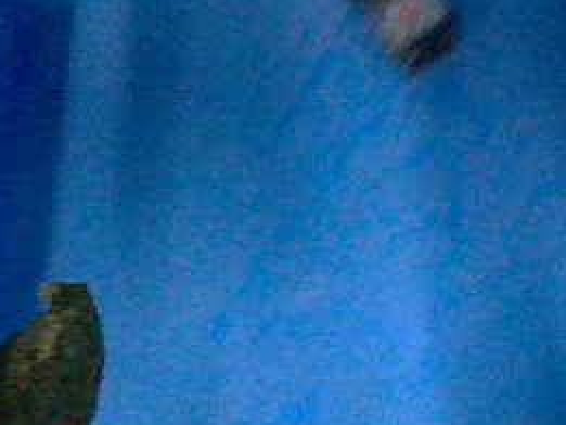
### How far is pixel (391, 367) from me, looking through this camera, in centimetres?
36.4 cm

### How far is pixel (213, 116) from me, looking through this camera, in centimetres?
45.5 cm

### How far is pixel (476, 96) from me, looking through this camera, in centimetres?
41.4 cm

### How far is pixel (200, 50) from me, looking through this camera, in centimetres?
47.6 cm

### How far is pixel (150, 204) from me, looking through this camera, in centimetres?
43.9 cm

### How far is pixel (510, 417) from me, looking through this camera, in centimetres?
34.0 cm

